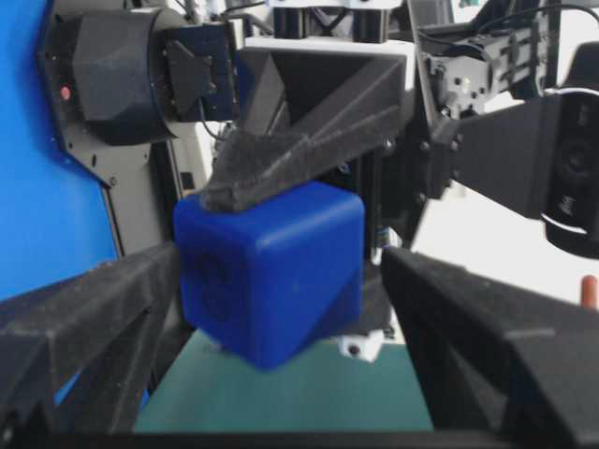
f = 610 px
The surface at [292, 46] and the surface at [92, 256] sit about 44 centimetres from each other.
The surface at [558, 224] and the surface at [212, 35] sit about 38 centimetres from each other.
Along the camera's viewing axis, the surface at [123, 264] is 13 centimetres out.
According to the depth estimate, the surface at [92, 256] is 58 centimetres from the camera.
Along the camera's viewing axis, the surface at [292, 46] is 20 centimetres out.
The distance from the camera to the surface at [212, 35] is 54 centimetres.
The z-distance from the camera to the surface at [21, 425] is 8 centimetres.
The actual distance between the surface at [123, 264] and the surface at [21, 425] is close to 5 centimetres.
